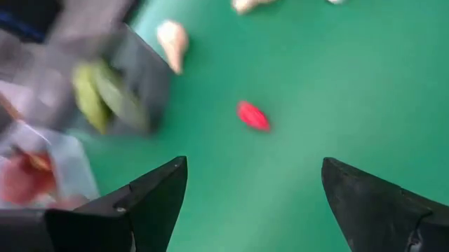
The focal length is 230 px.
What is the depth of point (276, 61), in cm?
28.3
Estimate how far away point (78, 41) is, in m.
0.341
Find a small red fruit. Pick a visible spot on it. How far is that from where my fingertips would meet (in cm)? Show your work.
Where the fingertips would meet: pixel (247, 167), depth ~ 11.0 cm
Small red fruit: pixel (253, 115), depth ~ 25.8 cm
Ahead = object depth - fingertip depth = 25.8 - 11.0 = 14.8 cm
Right of the fingertips ~ 2.1 cm
Down from the fingertips ~ -3.4 cm
Straight-line distance = sqrt(ahead**2 + right**2 + down**2) = sqrt(14.8**2 + 2.1**2 + (-3.4)**2) = 15.3 cm
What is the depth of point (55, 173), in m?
0.344
